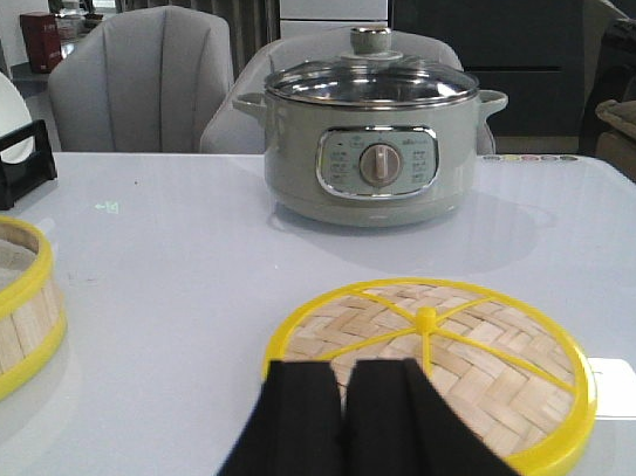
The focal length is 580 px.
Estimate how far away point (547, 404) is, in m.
0.343
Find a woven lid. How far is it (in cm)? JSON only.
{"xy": [511, 372], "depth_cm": 35.7}
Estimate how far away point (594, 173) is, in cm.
79.8
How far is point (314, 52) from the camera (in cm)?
102.2
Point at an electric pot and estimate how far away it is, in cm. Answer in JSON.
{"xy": [370, 126], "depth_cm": 55.0}
